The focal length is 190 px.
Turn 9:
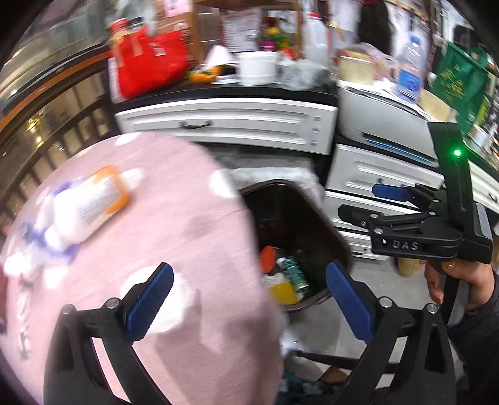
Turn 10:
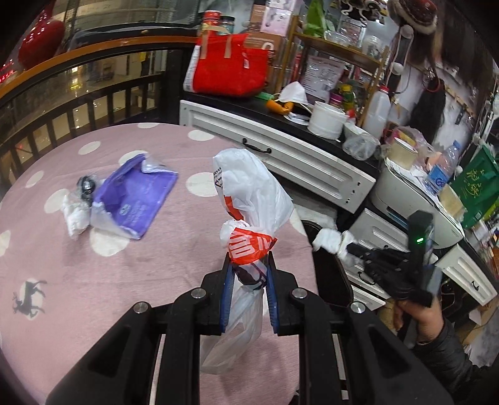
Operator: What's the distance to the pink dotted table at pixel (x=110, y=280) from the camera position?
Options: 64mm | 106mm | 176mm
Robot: 176mm
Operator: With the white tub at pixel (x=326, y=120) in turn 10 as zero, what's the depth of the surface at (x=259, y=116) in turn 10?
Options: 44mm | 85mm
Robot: 85mm
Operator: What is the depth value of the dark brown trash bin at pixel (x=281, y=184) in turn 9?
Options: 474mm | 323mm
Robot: 474mm
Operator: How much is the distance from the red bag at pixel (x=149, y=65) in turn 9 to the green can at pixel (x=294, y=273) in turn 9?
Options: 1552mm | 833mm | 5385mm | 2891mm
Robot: 833mm
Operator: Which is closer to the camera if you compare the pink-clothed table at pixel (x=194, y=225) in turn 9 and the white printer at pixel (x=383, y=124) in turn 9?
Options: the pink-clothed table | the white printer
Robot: the pink-clothed table
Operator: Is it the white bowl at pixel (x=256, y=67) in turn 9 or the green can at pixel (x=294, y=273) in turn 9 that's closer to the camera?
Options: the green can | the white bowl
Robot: the white bowl
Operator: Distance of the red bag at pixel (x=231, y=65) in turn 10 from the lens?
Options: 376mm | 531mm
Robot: 531mm
